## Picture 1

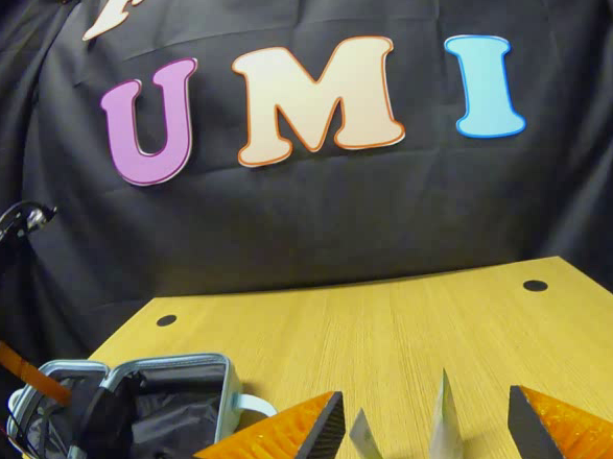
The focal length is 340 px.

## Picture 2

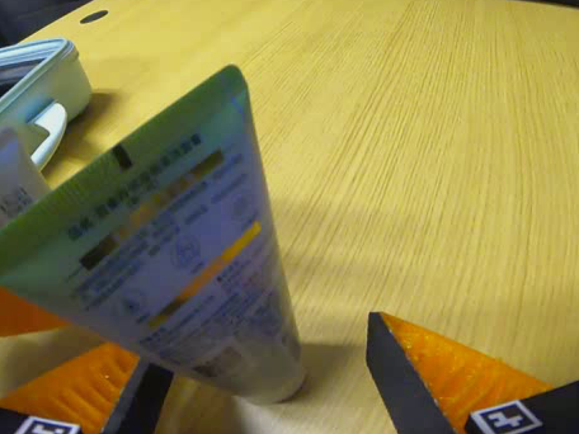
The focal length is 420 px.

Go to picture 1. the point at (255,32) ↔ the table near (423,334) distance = 82.2 centimetres
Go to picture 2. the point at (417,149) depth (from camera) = 26.4 centimetres
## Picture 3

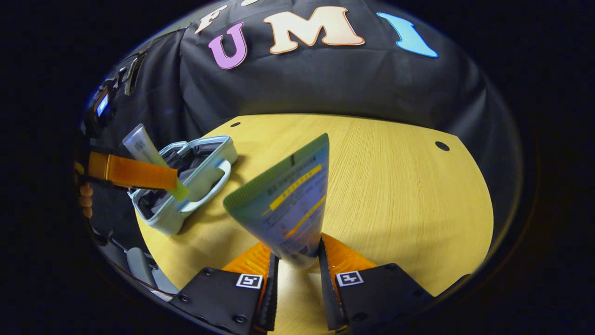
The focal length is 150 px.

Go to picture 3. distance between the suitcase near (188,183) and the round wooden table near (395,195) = 39.5 centimetres
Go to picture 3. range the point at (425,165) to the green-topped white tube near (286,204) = 35.6 centimetres
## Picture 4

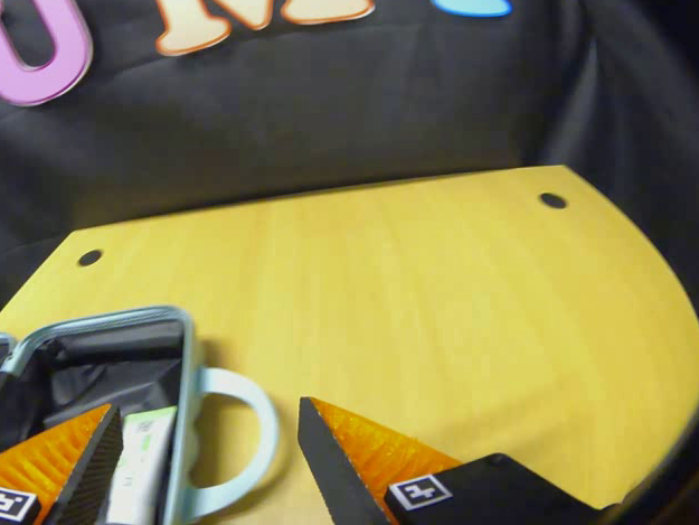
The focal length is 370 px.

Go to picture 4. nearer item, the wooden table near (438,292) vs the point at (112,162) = the wooden table near (438,292)
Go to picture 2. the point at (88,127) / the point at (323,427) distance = 34.6 centimetres
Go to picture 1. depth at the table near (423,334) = 52.2 centimetres
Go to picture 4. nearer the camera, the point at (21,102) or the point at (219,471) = the point at (219,471)
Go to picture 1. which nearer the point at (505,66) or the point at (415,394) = the point at (415,394)
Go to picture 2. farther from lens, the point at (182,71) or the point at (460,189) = the point at (182,71)
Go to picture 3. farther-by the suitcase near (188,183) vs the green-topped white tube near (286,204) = 17.4 centimetres
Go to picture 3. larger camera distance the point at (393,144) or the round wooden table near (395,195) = the point at (393,144)
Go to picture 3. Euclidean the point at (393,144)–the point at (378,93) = 24.5 centimetres
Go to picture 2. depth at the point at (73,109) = 33.0 centimetres
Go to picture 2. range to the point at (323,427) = 15.9 centimetres
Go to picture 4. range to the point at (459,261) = 48.2 centimetres
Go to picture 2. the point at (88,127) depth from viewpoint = 34.8 centimetres
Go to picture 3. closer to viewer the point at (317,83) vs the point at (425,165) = the point at (425,165)
